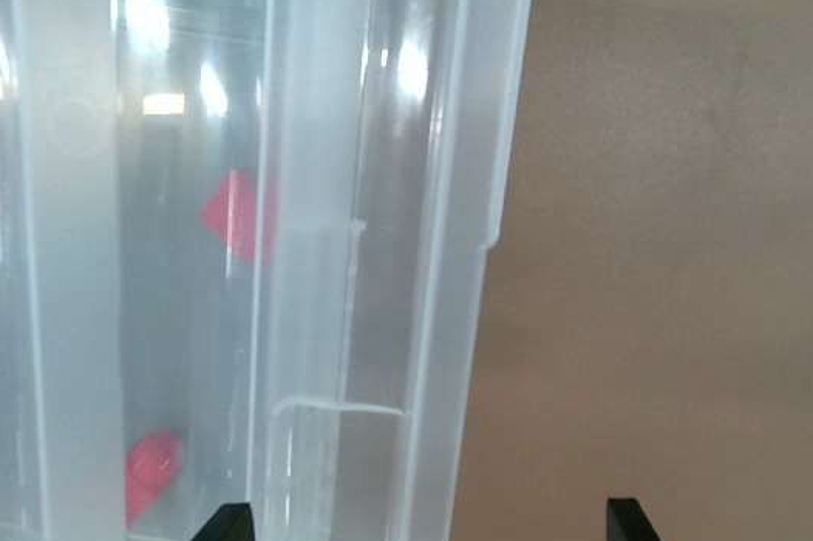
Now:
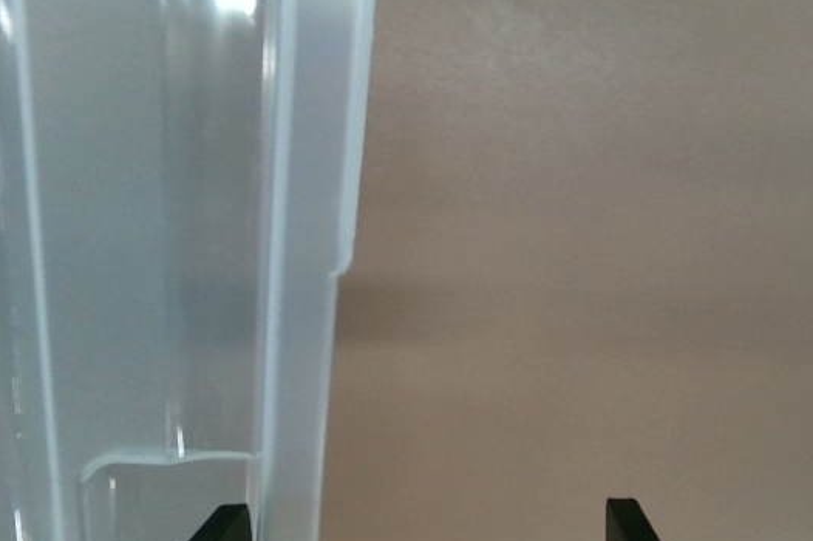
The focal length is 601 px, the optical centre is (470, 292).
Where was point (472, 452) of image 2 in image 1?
[803, 501]
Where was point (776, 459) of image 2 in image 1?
out of view
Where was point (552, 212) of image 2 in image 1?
out of view
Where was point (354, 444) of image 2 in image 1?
[693, 483]
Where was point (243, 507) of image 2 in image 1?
on the gripper
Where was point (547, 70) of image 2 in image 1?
out of view
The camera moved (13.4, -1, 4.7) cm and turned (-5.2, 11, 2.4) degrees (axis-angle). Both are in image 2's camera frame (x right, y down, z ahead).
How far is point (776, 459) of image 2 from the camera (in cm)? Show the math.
Match in image 1: out of view, so can't triangulate
Depth by eye ≈ 40.0 cm
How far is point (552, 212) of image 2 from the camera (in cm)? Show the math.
Match in image 1: out of view, so can't triangulate
Depth by eye ≈ 31.7 cm
